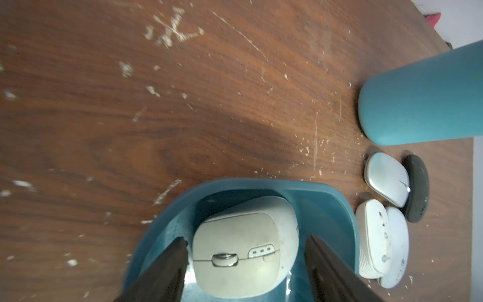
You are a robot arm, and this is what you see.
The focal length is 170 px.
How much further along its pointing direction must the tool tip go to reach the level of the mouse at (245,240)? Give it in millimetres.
17 millimetres

